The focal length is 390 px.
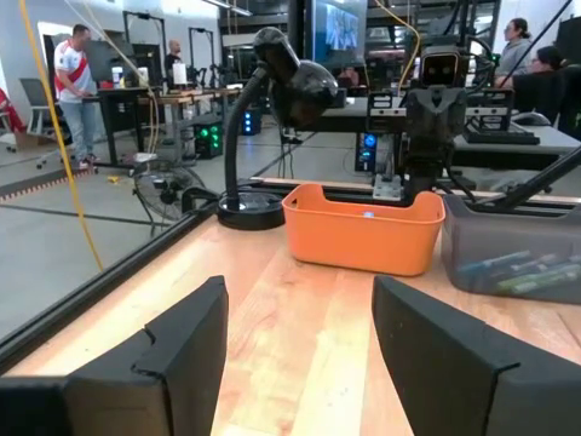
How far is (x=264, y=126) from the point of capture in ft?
19.911

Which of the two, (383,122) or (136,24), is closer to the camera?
(383,122)

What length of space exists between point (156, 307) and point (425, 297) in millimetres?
382

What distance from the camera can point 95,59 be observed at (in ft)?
13.867

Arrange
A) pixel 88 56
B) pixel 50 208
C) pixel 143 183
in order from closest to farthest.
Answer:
pixel 143 183, pixel 50 208, pixel 88 56

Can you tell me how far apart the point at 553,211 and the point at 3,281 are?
2.581 m

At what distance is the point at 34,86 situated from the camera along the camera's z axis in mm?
4901

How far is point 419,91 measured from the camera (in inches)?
21.04

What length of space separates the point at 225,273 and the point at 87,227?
9.494 ft

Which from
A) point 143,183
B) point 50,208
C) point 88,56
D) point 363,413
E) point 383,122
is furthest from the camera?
point 88,56

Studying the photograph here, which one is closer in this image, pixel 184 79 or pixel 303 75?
pixel 303 75

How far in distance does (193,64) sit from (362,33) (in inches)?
154.54

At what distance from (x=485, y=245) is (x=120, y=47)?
5.041 meters

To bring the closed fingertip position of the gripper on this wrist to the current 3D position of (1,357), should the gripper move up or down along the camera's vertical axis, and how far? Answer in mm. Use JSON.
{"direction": "down", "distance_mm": 102}

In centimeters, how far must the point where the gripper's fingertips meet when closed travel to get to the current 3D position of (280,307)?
32.6

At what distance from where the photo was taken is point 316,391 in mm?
312

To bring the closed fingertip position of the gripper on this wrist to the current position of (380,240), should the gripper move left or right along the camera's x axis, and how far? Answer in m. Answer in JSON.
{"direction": "right", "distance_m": 0.105}

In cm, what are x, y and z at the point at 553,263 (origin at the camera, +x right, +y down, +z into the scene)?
(28.4, 4.9, 44.2)

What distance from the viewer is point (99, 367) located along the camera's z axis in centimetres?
5.8

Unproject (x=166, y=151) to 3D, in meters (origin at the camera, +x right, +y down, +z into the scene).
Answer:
(-1.497, -0.792, 4.621)

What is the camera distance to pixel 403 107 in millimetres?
568

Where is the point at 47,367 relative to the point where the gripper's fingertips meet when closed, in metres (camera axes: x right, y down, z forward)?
(-0.212, 0.109, 0.211)

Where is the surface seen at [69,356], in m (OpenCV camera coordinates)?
(-0.199, 0.125, 0.336)

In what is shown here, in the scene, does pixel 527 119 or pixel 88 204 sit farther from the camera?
pixel 88 204

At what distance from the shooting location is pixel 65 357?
33.4 centimetres

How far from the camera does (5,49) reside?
475.8 centimetres

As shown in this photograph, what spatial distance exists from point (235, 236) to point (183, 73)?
14.939ft
